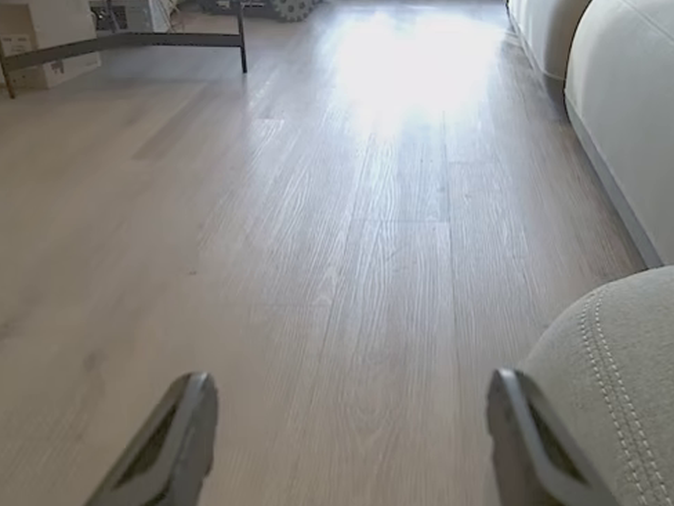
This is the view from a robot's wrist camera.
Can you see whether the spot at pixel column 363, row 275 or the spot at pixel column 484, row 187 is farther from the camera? spot at pixel column 484, row 187
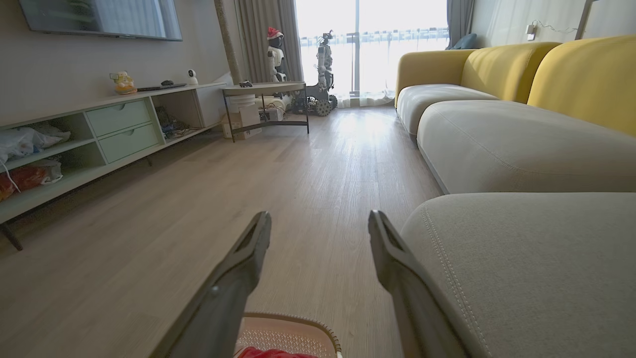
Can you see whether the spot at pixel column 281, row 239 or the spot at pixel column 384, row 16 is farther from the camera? spot at pixel column 384, row 16
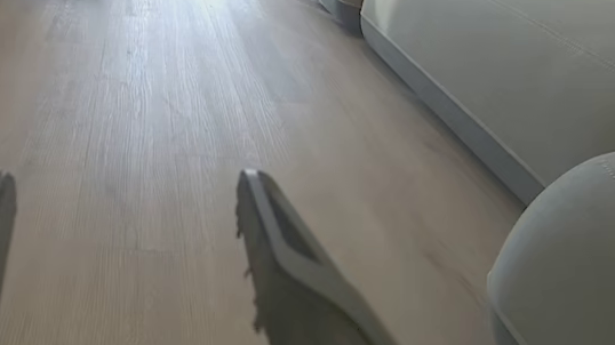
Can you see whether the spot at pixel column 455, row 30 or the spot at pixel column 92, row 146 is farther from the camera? spot at pixel column 455, row 30
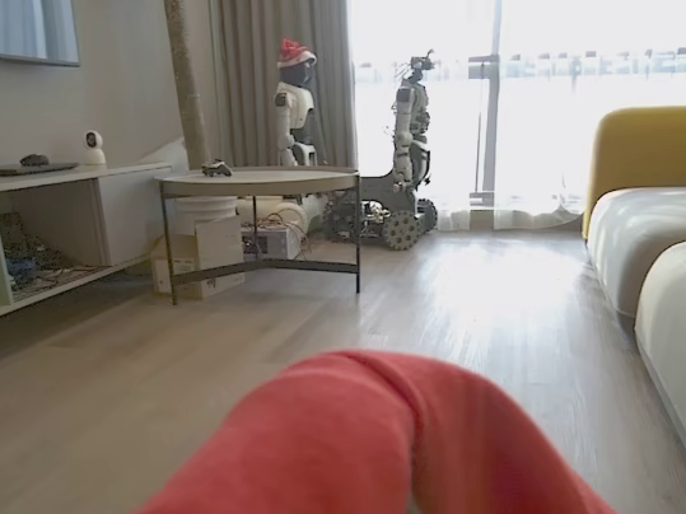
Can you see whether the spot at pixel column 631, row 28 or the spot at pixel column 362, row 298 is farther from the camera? spot at pixel column 631, row 28
